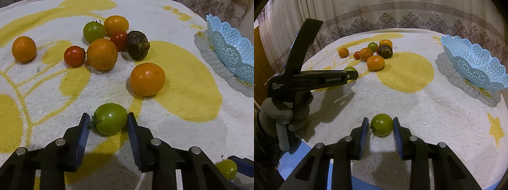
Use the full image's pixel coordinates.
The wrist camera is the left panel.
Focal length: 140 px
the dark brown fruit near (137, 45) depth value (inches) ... 6.6
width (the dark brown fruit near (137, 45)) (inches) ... 1.3
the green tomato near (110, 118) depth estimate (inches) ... 4.3
